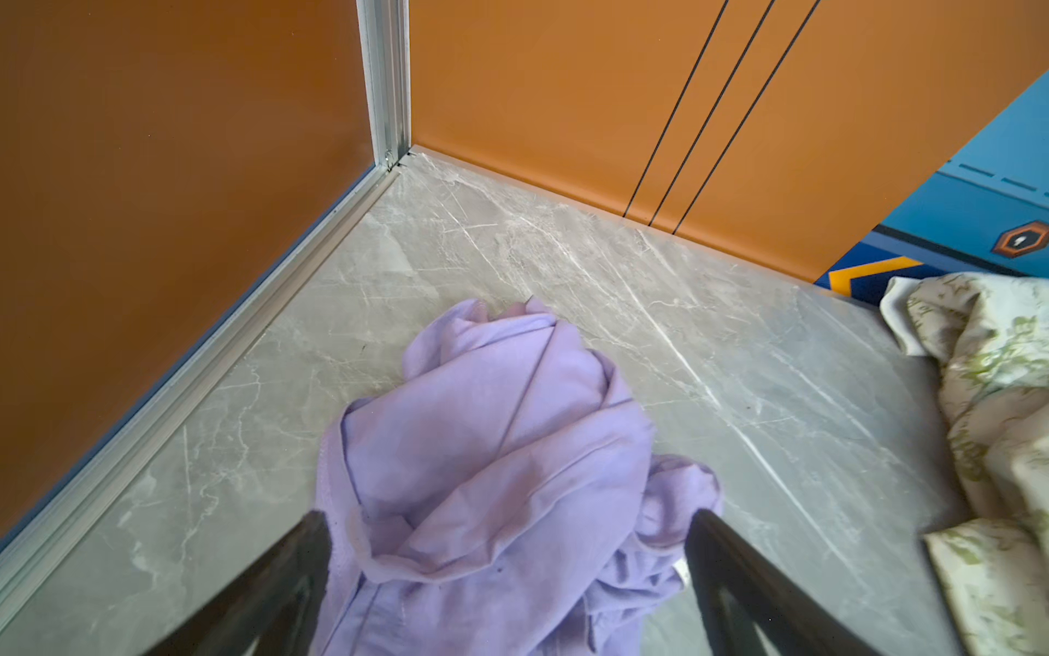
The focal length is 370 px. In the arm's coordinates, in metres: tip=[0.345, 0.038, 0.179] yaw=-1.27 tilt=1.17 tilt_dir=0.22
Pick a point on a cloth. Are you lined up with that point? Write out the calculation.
Cloth: pixel (500, 502)
Where the gripper would land if it went straight down: (464, 593)
Gap right in the picture ≈ 0.014 m
Gap up in the picture ≈ 0.036 m
Picture right, in the arm's axes = (cos(yaw), sin(yaw)) = (cos(-1.27), sin(-1.27)) = (0.296, -0.955)
Picture up, in the arm's axes = (-sin(yaw), cos(yaw)) = (0.955, 0.296)
Move = gap right × picture right + gap up × picture up = 0.014 × (0.296, -0.955) + 0.036 × (0.955, 0.296) = (0.039, -0.003) m
Goal = tip + move = (0.345, 0.038) + (0.039, -0.003) = (0.384, 0.035) m
Distance to move = √(0.039² + (-0.003)²) = 0.039 m
Lined up (within 0.02 m)? 0.039 ≥ 0.02, so no
